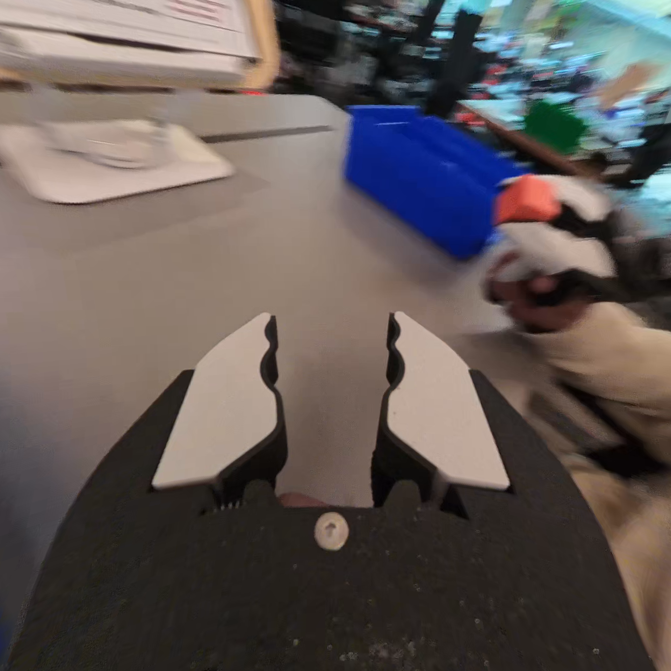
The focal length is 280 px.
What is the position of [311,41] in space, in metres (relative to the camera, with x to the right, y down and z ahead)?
(-0.197, -2.415, 2.315)

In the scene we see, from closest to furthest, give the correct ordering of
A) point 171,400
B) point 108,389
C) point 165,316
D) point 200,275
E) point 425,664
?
point 425,664
point 171,400
point 108,389
point 165,316
point 200,275

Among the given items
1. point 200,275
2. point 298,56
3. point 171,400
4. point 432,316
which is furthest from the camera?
point 298,56

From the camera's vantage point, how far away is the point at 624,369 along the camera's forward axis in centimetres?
31.8

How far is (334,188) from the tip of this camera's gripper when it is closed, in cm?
41.6

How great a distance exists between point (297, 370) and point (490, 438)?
0.201m

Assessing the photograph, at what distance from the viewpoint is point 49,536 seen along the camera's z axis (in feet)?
0.510

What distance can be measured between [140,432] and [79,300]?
0.246m

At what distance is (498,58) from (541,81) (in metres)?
1.015

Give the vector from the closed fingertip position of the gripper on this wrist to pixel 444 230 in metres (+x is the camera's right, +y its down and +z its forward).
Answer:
(0.169, -0.151, 0.289)

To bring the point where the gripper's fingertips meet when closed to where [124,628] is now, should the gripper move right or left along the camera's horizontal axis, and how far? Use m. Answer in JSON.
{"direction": "left", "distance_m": 0.028}

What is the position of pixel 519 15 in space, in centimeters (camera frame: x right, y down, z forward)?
(277.4, -481.5, 423.7)

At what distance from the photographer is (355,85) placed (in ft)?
12.098

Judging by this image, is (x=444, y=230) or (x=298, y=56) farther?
(x=298, y=56)

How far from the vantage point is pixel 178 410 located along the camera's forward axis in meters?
0.077

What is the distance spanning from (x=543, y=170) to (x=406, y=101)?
3197 millimetres

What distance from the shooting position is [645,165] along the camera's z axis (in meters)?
2.686

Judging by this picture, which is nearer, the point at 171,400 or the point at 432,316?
the point at 171,400

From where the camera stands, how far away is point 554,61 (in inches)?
158.10

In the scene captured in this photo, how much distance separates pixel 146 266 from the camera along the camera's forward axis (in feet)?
0.917

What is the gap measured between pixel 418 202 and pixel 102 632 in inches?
19.50

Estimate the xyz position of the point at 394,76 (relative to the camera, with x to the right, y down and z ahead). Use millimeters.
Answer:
(611, -2710, 2941)

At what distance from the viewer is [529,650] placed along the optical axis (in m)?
0.037

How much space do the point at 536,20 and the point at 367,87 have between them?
300.0 centimetres

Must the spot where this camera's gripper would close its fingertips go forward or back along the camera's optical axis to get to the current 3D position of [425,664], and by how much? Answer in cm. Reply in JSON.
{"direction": "back", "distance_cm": 10.7}

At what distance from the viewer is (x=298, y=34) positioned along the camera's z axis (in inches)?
87.35

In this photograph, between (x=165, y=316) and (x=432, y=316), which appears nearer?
(x=165, y=316)
